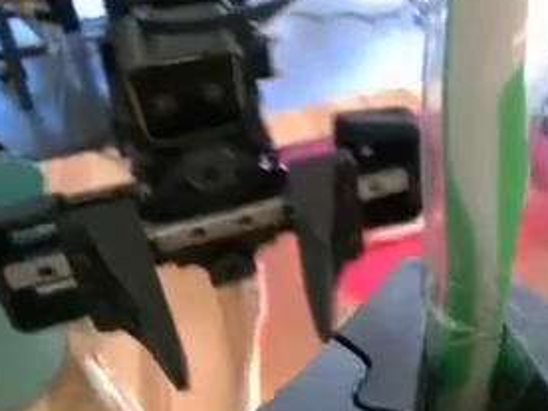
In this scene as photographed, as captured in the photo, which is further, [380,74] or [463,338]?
[380,74]

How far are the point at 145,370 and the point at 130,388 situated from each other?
1.8 cm

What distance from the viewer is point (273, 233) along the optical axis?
29.6cm

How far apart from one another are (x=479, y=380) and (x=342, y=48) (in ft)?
9.655

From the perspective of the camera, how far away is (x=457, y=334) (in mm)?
72

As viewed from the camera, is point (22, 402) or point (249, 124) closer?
point (249, 124)

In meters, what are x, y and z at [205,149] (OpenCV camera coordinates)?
(-0.027, -0.024, 0.284)

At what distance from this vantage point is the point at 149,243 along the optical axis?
0.915 ft

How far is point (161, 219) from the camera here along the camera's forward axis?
283mm

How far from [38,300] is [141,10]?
0.412 ft

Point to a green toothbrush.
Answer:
(479,126)

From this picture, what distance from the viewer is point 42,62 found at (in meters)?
2.896

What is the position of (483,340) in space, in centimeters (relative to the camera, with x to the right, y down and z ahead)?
(2.4, 1.6, 7.3)

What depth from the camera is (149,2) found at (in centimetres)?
30.8

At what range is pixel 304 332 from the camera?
0.540 m

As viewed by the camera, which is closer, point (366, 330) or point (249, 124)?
point (366, 330)

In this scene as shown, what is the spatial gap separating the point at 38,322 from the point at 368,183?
14.8cm

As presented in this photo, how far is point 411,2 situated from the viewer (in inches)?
130.31
